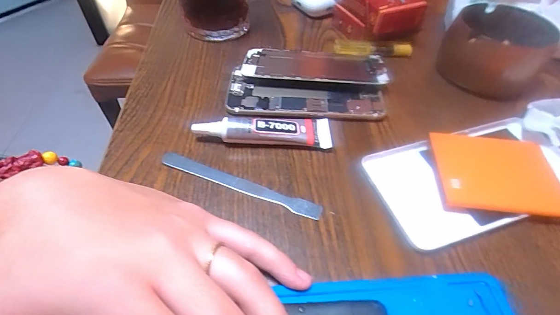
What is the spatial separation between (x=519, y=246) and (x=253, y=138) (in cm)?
18.7

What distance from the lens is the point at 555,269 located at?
0.604 feet

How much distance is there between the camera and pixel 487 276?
17.6 centimetres

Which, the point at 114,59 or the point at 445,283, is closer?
the point at 445,283

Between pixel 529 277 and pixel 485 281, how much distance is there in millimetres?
30

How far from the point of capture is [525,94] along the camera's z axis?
0.291m

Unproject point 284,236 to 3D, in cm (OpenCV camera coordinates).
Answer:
(0.3, 4.9, 19.3)

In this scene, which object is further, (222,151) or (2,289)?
(222,151)

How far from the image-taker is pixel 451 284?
174 mm

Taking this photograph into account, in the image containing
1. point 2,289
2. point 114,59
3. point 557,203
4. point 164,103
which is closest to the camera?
point 2,289

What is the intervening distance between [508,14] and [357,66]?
0.162 m

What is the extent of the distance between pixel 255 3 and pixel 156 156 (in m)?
0.277

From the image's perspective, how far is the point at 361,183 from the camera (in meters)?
0.219

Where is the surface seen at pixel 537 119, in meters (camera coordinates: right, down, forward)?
(0.212, -0.031, 0.256)

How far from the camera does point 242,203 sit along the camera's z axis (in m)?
0.209

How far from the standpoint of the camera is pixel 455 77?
11.64 inches

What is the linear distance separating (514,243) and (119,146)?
0.280m

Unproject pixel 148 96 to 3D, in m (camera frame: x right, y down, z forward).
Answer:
(-0.118, -0.054, 0.277)

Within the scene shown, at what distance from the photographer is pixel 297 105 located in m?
0.265

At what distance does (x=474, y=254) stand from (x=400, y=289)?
5.7 centimetres

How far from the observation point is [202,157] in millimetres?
232

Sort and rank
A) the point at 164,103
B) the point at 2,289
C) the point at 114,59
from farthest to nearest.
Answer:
the point at 114,59
the point at 164,103
the point at 2,289

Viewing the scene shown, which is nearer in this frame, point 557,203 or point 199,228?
point 199,228
